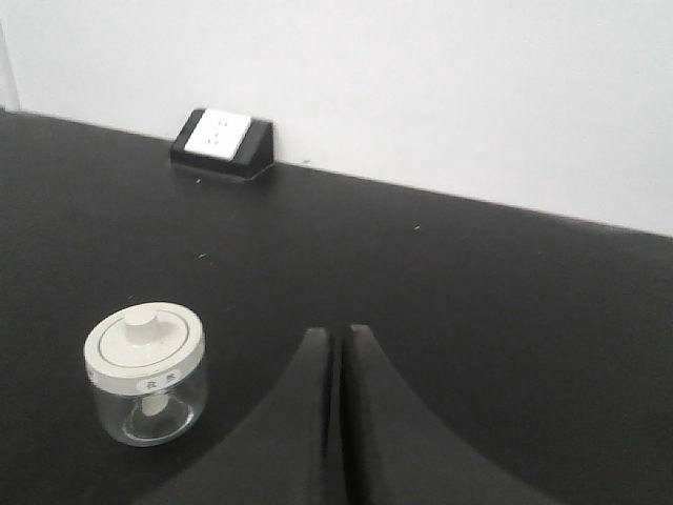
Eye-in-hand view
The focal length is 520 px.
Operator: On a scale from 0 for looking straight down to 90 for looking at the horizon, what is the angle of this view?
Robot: 58°
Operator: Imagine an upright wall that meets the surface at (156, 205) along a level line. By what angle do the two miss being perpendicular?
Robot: 0°
